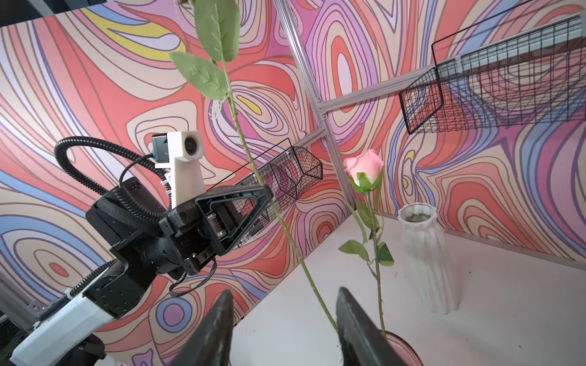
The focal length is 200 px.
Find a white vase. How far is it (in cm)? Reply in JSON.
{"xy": [424, 235], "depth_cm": 40.2}
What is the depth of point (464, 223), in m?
0.617
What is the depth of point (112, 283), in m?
0.249
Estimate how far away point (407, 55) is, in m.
0.531
